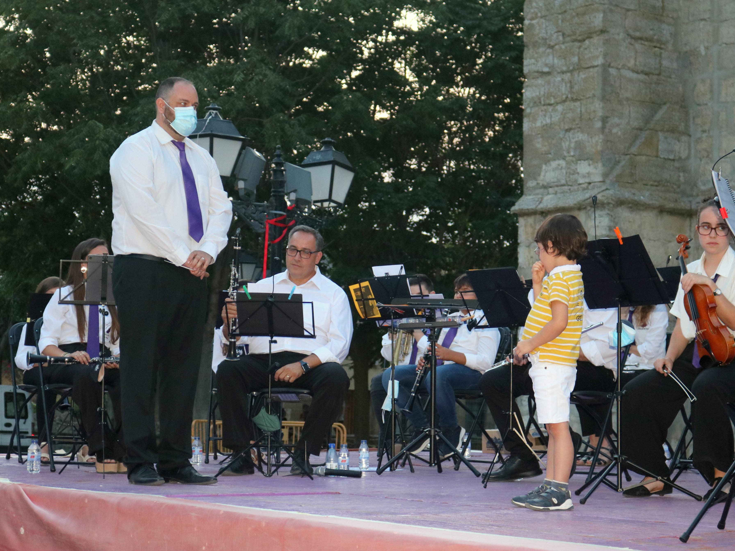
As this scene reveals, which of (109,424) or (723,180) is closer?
(723,180)

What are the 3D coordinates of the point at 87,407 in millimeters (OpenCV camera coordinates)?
(-1893, 892, 13315)

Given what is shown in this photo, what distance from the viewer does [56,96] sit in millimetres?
32262

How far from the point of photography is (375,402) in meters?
18.6

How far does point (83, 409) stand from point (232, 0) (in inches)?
820

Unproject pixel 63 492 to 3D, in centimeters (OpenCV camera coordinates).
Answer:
(-136, 97, 879)

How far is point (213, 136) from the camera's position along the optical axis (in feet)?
60.5

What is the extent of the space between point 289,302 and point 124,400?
2.28 meters

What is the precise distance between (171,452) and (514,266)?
28541mm

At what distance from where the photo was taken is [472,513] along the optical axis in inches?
349

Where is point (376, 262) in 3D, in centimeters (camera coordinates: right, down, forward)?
(16, -25, 3763)

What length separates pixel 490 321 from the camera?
1306cm

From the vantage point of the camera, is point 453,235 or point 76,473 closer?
point 76,473

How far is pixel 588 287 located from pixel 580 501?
1647 mm

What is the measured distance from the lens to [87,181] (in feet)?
106

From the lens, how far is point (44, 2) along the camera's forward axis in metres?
32.2

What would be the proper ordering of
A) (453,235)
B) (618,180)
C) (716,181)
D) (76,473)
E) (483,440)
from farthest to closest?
1. (453,235)
2. (483,440)
3. (618,180)
4. (76,473)
5. (716,181)

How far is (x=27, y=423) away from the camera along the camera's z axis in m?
37.7

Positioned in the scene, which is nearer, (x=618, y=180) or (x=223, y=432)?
(x=223, y=432)

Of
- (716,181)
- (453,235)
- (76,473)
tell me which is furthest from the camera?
(453,235)

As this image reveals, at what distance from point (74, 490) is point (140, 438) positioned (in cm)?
157

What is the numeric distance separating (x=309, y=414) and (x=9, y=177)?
19.3m

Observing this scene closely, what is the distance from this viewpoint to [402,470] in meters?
14.6
